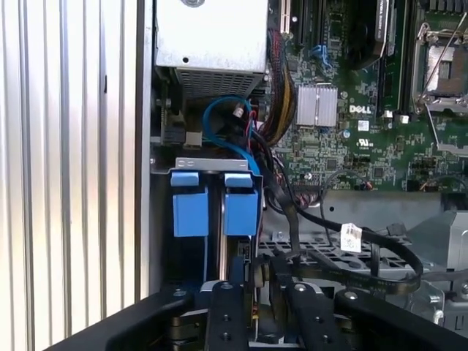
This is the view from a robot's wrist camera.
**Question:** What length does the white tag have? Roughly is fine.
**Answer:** 2 cm

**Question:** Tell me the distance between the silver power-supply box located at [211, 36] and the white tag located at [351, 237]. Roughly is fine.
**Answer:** 15 cm

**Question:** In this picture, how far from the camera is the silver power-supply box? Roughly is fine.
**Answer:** 16 cm

